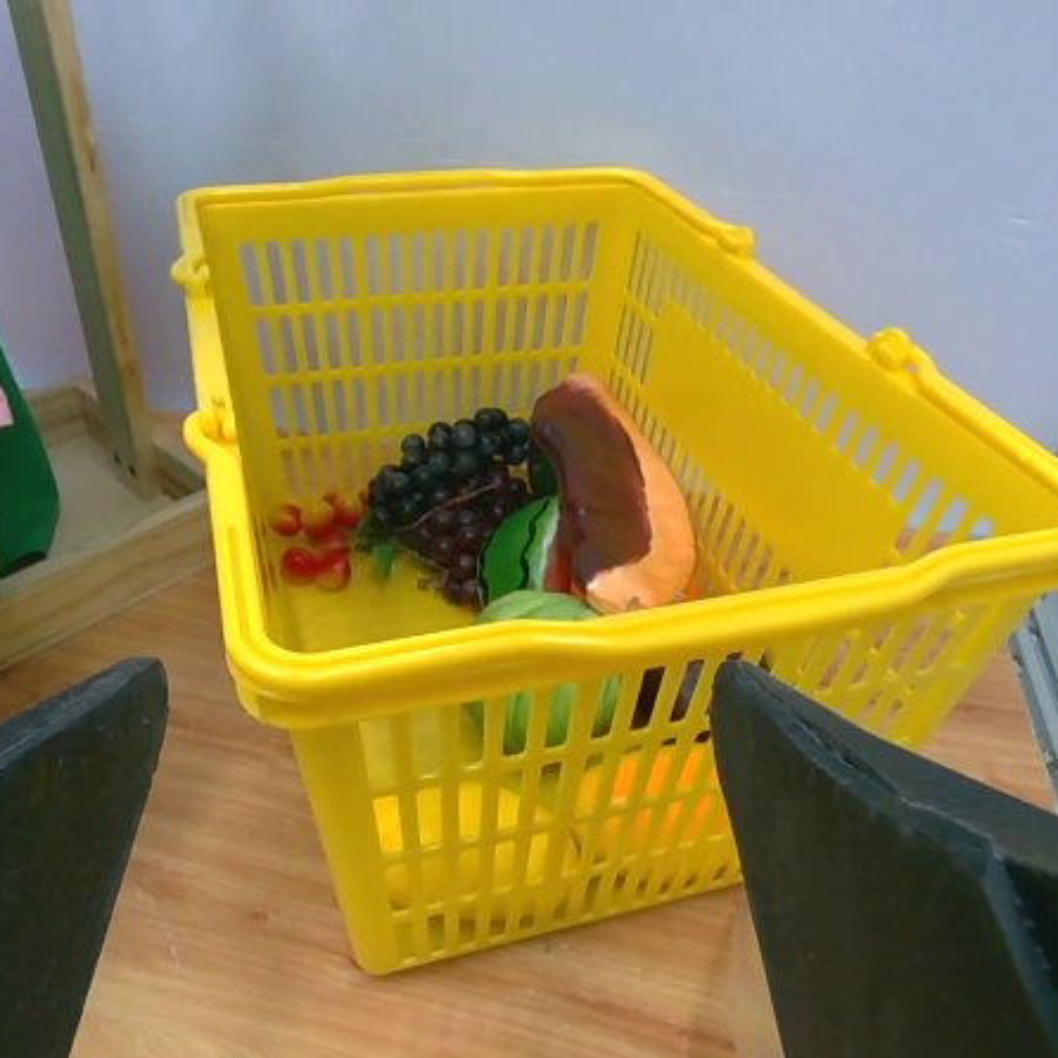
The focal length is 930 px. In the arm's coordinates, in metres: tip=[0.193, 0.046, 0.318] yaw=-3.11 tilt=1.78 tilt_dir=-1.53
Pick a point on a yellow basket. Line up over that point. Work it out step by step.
Yellow basket: at (886, 527)
Spot straight below the gripper: below the image
Offset right in the image ≈ 0.208 m
Offset up in the image ≈ 0.247 m
Image right, in the arm's axes = (cos(yaw), sin(yaw)) = (cos(-3.11), sin(-3.11)) = (-1.000, -0.032)
Image up, in the arm's axes = (-sin(yaw), cos(yaw)) = (0.032, -1.000)
Move = offset right * image right + offset up * image up = 0.208 * (-1.000, -0.032) + 0.247 * (0.032, -1.000) = (-0.200, -0.254) m
New position = tip + move = (0.193, 0.046) + (-0.200, -0.254) = (-0.007, -0.208) m
Length of the move = sqrt((-0.200)^2 + (-0.254)^2) = 0.323 m
Lined up to begin with (within 0.02 m)? 0.323 >= 0.02, so no
